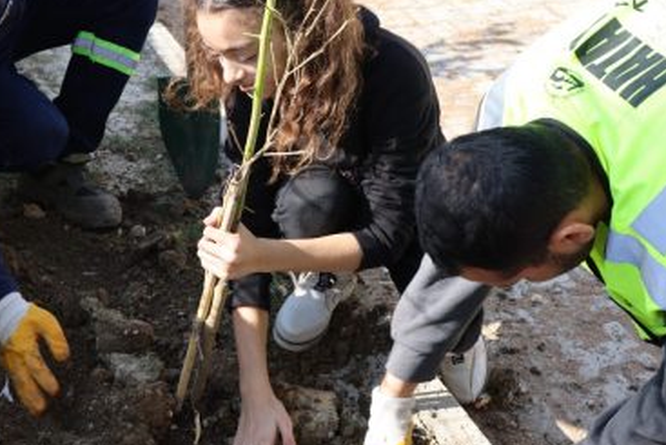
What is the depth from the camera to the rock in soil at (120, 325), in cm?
262.4
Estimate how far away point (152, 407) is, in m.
2.33
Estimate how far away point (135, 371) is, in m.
2.52
